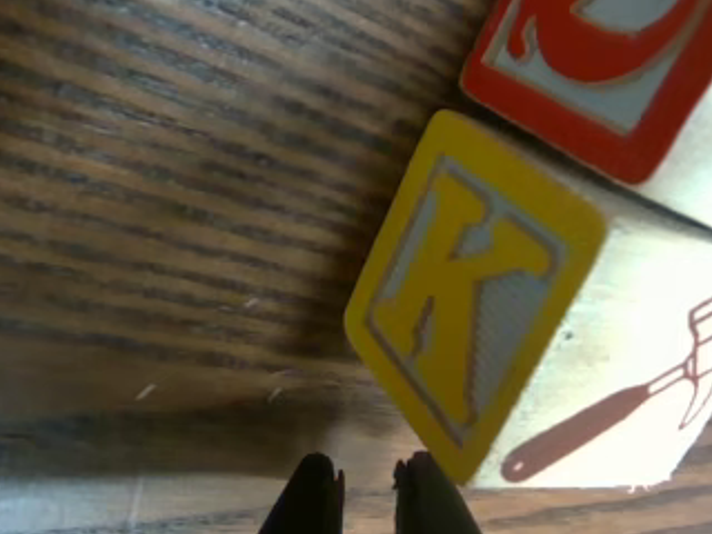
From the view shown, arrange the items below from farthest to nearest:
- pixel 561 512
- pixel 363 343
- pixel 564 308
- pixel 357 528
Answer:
pixel 561 512
pixel 357 528
pixel 363 343
pixel 564 308

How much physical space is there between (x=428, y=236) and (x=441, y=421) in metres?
0.02

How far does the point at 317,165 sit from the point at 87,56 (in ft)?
0.09

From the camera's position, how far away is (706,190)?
6.0 cm

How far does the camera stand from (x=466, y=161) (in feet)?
0.24

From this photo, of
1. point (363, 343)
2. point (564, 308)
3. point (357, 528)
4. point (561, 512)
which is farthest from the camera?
point (561, 512)

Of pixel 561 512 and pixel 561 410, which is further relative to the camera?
pixel 561 512

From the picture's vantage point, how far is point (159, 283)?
0.256ft

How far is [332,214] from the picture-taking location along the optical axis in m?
0.08

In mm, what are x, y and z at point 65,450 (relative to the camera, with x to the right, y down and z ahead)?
(-33, 21, 84)

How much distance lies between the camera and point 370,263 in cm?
8.5

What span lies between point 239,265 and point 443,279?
23mm

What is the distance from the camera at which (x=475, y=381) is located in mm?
69

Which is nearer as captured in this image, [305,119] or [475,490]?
[305,119]

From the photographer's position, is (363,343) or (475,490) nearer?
(363,343)

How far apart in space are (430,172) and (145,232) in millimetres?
31

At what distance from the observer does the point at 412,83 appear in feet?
0.26

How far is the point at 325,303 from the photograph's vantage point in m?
0.09

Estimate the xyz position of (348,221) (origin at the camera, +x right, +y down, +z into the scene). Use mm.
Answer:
(-1, -5, 84)

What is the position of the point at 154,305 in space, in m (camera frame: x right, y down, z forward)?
(-0.022, 0.004, 0.079)

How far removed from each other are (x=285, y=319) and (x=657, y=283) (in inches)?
1.67

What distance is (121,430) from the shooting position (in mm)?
85
